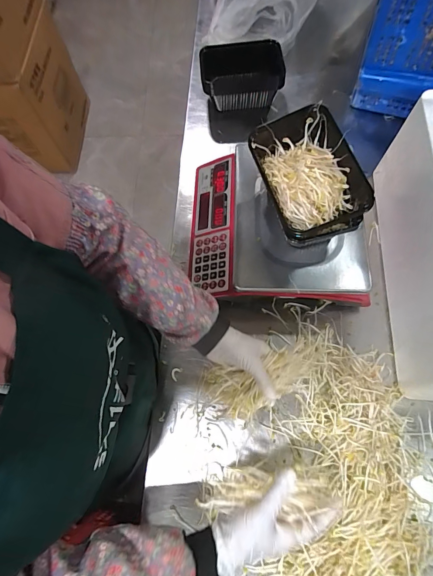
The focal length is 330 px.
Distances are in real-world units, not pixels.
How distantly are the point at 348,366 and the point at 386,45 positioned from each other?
627 mm

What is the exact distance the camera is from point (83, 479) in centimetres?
30.2

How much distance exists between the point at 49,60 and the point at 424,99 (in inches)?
60.89

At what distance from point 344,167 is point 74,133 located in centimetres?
162.5

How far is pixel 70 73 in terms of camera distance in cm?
164.2

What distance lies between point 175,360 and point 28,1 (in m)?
1.544

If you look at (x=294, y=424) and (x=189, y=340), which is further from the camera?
(x=294, y=424)

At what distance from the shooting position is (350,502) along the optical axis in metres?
0.492

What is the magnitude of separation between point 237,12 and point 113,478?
102.1 centimetres

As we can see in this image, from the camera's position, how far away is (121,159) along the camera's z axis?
175.2 centimetres

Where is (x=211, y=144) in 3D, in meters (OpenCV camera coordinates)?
(-0.012, -0.339, 0.776)

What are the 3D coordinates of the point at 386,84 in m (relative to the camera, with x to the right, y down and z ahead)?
(0.360, -0.433, 0.698)

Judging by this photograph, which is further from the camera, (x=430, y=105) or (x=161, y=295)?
(x=430, y=105)

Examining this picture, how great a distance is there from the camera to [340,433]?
0.532 meters

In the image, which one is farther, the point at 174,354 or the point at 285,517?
the point at 174,354

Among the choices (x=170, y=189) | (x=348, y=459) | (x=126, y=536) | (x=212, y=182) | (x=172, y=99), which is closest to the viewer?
(x=126, y=536)

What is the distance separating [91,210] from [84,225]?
0.020 metres

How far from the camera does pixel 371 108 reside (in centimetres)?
77.1

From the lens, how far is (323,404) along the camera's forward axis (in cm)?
55.8

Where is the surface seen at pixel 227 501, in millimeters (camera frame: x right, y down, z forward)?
(13, 256, 394)

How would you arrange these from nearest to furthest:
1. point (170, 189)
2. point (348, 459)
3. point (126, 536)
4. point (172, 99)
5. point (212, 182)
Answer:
point (126, 536), point (348, 459), point (212, 182), point (170, 189), point (172, 99)

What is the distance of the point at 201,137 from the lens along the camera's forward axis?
788mm

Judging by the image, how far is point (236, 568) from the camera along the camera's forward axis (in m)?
0.356
